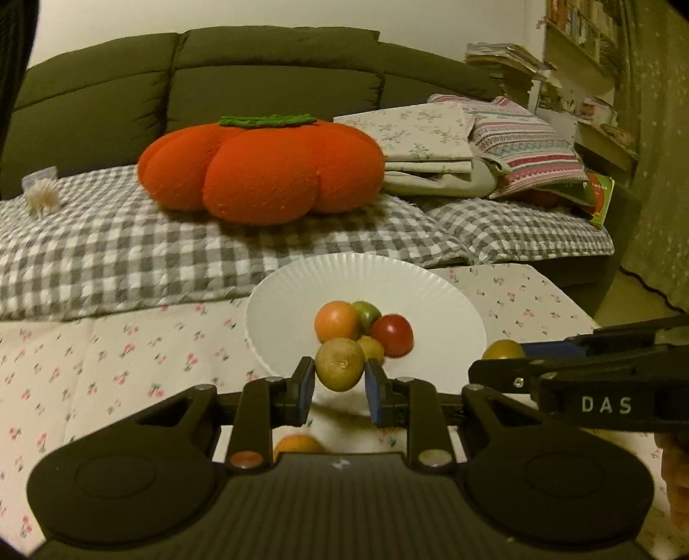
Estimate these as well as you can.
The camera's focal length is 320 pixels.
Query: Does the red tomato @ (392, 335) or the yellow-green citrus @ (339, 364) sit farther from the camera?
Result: the red tomato
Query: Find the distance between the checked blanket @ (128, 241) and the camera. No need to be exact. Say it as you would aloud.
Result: thirty centimetres
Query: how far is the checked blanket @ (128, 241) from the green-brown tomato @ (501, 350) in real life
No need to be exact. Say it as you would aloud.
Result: thirty-seven centimetres
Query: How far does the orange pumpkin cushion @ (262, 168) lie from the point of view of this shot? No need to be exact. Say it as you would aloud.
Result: thirty-one centimetres
